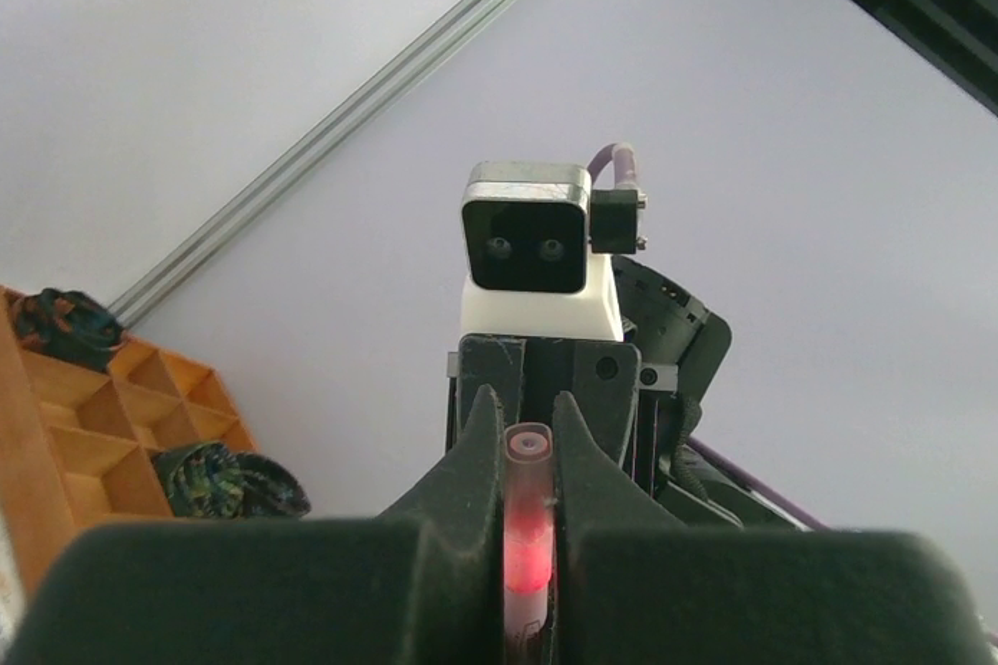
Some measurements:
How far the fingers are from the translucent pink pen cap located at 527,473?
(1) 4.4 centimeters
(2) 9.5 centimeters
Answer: (1)
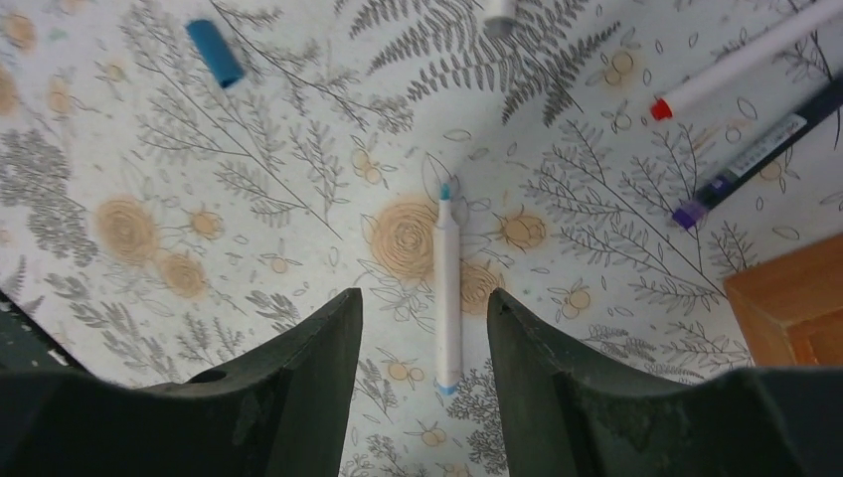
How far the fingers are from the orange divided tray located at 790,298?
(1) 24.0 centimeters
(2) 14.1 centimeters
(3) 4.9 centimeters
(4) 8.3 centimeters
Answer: (2)
